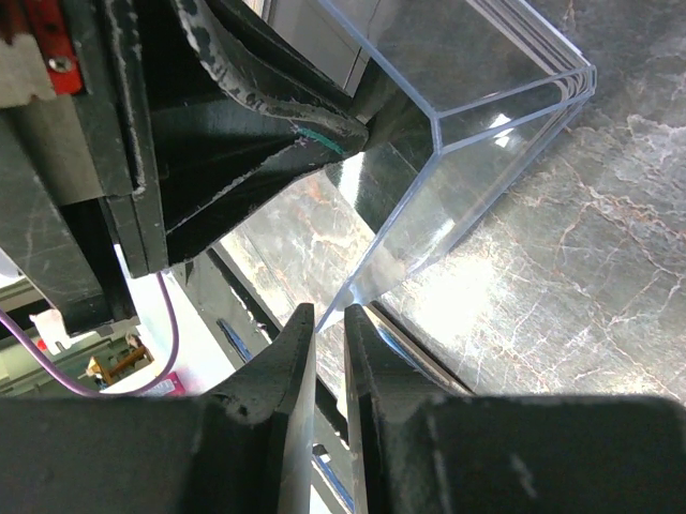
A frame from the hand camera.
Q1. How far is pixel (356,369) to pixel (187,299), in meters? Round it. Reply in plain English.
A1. A string stretched from pixel (356,369) to pixel (187,299) would measure 0.47 m.

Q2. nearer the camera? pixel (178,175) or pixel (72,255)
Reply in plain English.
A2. Of pixel (178,175) and pixel (72,255), the camera is closer to pixel (72,255).

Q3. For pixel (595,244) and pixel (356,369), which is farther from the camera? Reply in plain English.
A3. Of pixel (595,244) and pixel (356,369), the one with the larger depth is pixel (595,244).

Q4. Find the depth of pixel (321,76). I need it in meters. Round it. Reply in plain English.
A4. Along the camera's viewing axis, pixel (321,76) is 0.14 m out.

